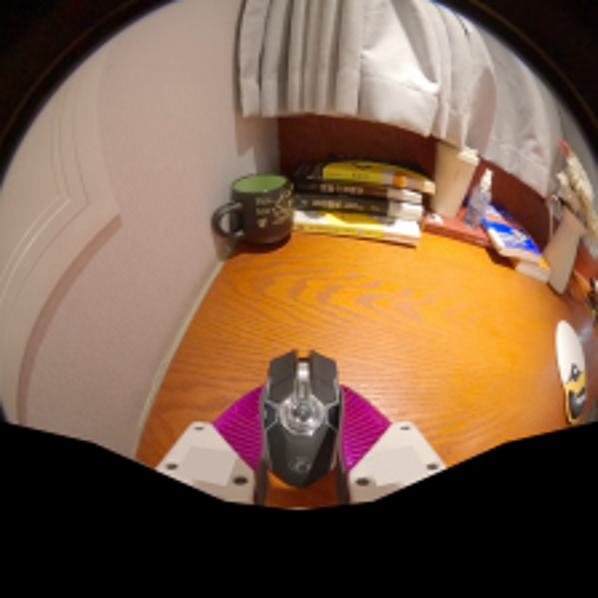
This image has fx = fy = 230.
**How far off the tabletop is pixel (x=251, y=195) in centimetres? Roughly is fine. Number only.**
10

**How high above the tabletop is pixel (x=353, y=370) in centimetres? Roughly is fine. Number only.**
0

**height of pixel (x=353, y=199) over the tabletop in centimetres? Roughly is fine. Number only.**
5

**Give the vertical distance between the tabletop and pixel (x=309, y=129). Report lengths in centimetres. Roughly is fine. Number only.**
14

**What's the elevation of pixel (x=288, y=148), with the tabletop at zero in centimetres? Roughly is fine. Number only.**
10

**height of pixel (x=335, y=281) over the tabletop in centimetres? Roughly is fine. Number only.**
0

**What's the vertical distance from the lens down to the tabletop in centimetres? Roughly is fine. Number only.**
21

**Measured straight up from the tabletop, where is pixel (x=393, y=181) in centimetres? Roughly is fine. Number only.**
9

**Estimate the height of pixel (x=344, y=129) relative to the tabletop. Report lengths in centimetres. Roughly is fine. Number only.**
15

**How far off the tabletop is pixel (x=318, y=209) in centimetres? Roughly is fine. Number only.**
3

